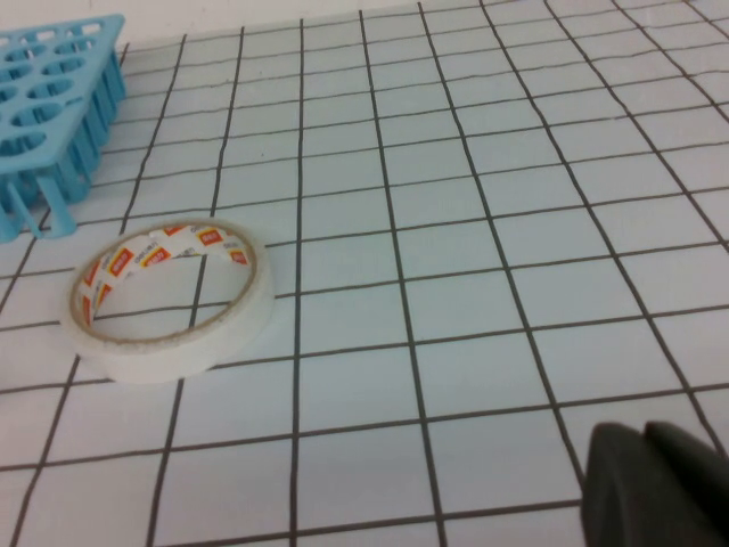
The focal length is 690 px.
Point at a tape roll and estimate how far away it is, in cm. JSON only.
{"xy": [175, 356], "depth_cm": 28.2}
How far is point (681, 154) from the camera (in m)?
0.38
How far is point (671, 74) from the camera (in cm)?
44.8
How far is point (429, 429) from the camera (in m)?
0.26
